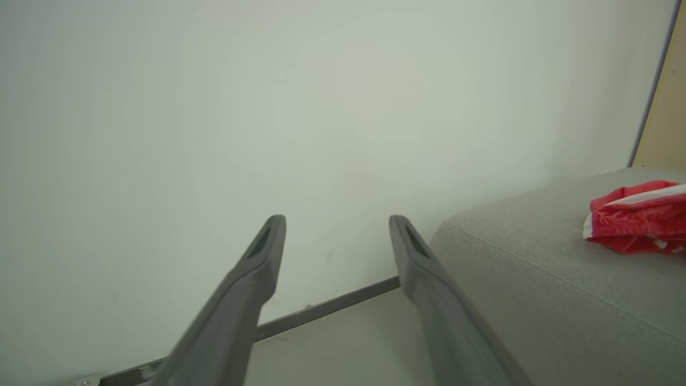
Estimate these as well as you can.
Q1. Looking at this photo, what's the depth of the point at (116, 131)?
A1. 43.3 centimeters

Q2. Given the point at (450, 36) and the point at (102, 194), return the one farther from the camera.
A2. the point at (450, 36)

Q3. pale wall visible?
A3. yes

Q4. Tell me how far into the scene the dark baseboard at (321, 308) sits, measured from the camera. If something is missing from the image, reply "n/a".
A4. 75.1 centimeters

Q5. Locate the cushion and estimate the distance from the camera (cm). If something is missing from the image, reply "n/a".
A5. (536, 279), 39.1 centimeters

